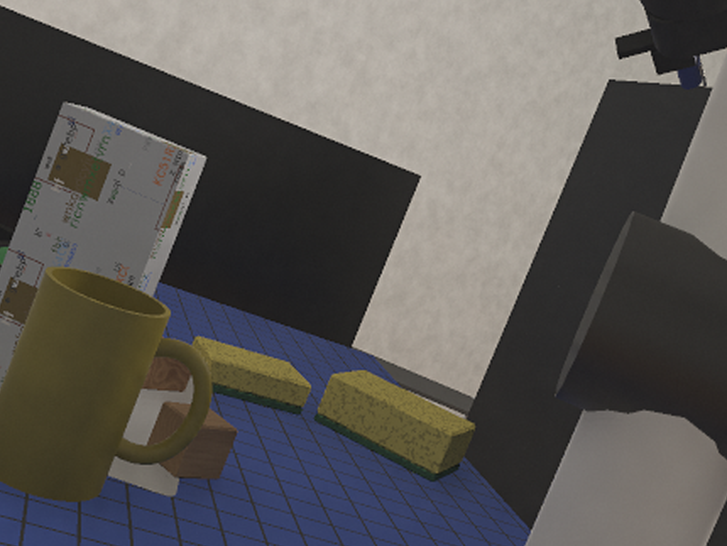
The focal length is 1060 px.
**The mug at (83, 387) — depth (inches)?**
19.8 inches.

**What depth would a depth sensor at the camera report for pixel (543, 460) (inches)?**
42.5 inches.

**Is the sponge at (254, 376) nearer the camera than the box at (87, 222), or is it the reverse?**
The box.

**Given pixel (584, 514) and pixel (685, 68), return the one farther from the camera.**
Pixel (685, 68).

